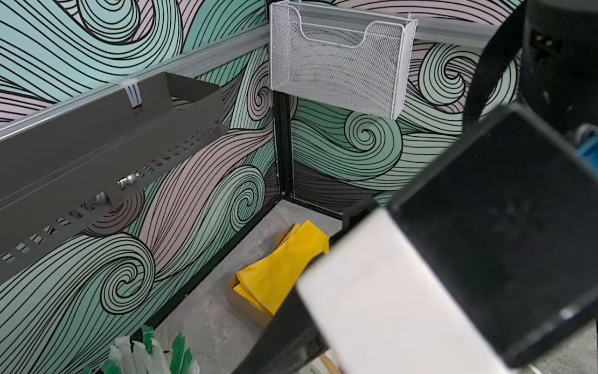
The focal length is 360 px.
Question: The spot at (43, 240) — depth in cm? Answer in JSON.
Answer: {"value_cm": 36.2}

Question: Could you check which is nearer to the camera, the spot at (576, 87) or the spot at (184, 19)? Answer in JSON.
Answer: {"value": "spot at (576, 87)"}

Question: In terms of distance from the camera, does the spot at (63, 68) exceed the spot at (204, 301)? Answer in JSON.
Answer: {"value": false}

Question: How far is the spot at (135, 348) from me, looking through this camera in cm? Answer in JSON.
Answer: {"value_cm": 40.2}

